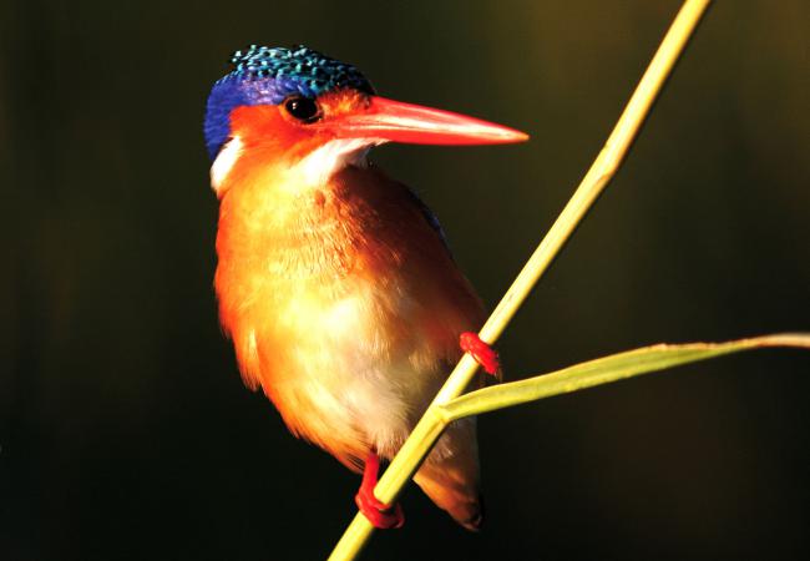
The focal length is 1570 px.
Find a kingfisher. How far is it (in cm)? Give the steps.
Location: (343, 266)
Endpoints: (276, 49), (466, 527)
Span in the image = √((466 − 276)² + (527 − 49)²) = 514 px
Physical span ≈ 9.0 cm
Distance = focal length × physical span ÷ span in the image = 1570 × 9.0 ÷ 514 = 27.5 cm
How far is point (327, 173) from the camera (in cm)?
27.1
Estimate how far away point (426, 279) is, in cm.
28.2
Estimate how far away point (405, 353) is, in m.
0.276
